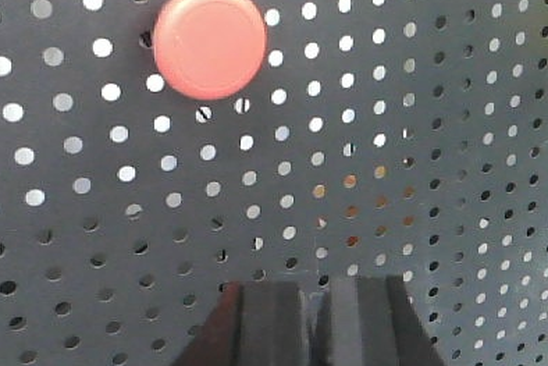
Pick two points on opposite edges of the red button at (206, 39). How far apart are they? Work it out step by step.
Physical span ~ 3.9 cm
Edge pixels: (157, 15), (260, 67)
Apparent span = sqrt((260 - 157)**2 + (67 - 15)**2) = 115 px
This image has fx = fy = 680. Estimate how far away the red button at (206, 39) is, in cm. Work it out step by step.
Depth = focal length * physical span / apparent span = 680 * 3.9 / 115 = 23.1 cm
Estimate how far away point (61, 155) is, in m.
0.238
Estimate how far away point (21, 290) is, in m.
0.249
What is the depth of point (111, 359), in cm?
27.6
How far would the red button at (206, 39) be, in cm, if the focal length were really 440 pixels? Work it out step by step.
Depth = focal length * physical span / apparent span = 440 * 3.9 / 115 = 14.9 cm
